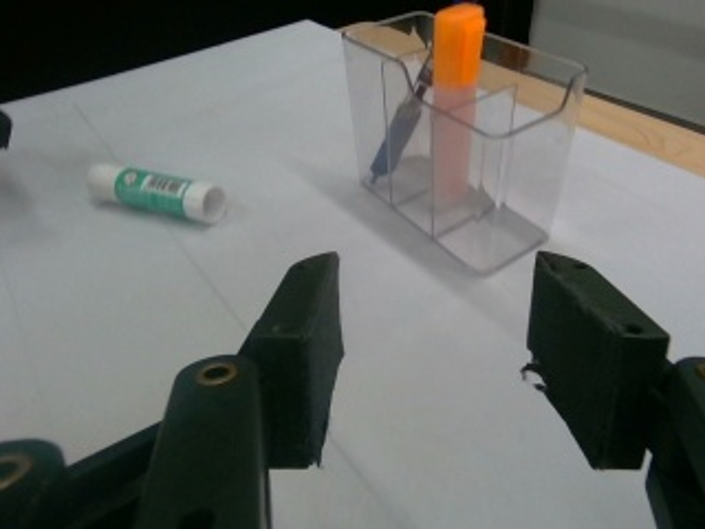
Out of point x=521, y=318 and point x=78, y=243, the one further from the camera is point x=78, y=243.
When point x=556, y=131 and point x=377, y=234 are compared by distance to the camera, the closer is point x=556, y=131.
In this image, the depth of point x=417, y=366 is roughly 0.223 meters.
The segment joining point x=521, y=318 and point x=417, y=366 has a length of 0.060 meters.
